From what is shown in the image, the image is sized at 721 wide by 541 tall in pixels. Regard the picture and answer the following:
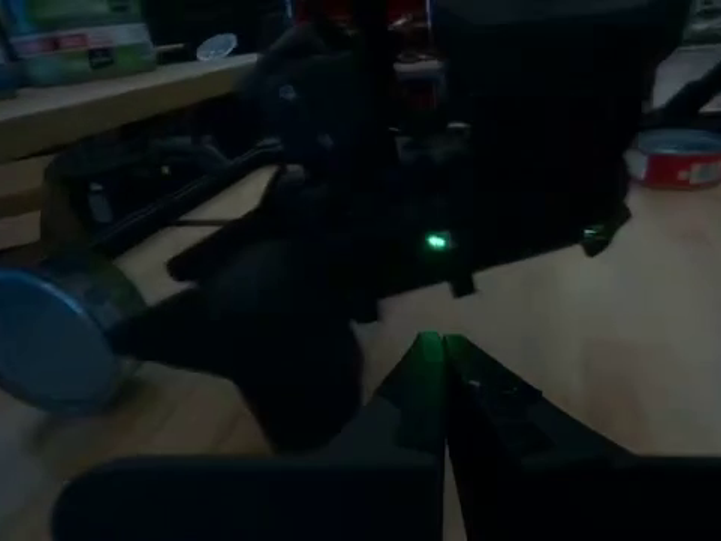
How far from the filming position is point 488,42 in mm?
116

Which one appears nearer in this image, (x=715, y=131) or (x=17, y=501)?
(x=17, y=501)

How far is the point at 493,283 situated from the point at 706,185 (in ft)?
0.780

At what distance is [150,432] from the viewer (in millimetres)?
237

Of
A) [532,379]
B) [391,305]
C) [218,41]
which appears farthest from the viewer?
[218,41]

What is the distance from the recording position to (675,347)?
0.744 feet

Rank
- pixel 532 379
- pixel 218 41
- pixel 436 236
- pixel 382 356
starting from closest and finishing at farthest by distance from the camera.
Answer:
pixel 436 236
pixel 532 379
pixel 382 356
pixel 218 41

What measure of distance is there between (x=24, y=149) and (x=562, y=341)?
24.0cm

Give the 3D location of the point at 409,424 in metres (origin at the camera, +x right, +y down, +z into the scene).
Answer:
(0.007, 0.021, 0.065)

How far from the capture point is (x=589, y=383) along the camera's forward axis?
215 mm

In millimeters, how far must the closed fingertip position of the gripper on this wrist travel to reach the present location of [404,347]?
157

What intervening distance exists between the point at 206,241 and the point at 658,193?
370 mm

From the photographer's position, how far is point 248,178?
62.5 cm

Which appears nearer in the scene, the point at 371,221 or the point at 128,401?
the point at 371,221

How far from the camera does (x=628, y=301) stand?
26.8cm

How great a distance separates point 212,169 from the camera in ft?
1.964

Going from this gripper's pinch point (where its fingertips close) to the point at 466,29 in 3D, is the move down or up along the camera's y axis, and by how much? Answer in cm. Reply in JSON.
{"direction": "up", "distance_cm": 7.9}

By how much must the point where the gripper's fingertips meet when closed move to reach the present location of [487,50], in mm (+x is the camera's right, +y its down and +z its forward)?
(11, -75, 10)

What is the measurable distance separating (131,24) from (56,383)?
0.239m

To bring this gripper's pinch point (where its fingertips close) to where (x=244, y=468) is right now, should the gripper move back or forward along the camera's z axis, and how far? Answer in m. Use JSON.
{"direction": "back", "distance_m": 0.072}

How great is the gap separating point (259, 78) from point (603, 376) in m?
0.192

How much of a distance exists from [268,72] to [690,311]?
0.801 feet

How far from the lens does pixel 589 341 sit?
0.792 ft

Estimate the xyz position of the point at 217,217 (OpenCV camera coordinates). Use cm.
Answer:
(-14.4, -5.4, 50.9)

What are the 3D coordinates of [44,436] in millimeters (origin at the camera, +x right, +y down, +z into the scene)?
(-152, 81, 247)

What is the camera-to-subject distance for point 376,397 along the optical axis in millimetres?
74

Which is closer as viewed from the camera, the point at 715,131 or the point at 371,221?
the point at 371,221
